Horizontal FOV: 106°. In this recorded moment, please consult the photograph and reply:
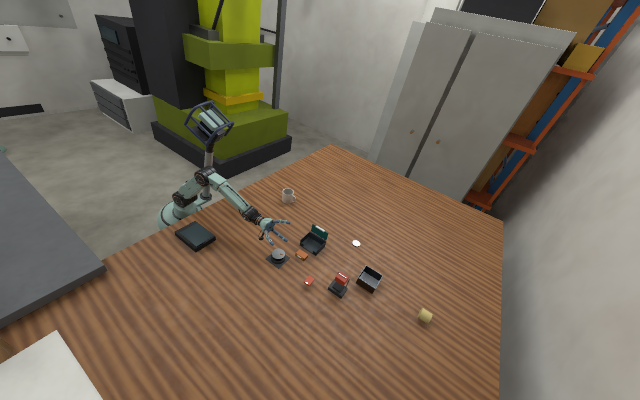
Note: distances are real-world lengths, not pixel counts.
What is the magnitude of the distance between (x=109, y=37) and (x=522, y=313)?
5.884 meters

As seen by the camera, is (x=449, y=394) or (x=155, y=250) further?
(x=155, y=250)

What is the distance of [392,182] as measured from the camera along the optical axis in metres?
2.500

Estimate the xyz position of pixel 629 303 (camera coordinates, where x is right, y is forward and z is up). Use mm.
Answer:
(1409, 1109, -471)

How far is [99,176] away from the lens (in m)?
3.015

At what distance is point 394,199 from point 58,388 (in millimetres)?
2246

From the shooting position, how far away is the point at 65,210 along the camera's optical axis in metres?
2.526

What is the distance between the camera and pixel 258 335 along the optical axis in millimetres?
1144

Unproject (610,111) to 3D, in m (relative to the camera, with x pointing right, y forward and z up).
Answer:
(2.568, 2.154, 0.782)

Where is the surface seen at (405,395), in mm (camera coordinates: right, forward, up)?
(372, 1061, -851)

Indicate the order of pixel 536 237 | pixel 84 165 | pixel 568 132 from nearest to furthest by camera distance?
1. pixel 536 237
2. pixel 568 132
3. pixel 84 165

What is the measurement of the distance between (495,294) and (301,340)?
130.8cm

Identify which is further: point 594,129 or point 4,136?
point 4,136

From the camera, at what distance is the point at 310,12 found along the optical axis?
14.448 feet

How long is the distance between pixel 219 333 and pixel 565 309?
1.943 meters

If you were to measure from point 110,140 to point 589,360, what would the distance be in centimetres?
535.1

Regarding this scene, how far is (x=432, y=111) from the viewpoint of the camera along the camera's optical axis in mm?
2628

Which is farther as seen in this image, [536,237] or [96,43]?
[96,43]

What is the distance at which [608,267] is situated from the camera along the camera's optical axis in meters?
1.317

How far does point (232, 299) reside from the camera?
4.118 ft

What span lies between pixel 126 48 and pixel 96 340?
4.156 metres

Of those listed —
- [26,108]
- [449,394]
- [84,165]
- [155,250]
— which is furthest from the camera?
[26,108]

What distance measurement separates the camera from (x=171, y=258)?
4.515ft
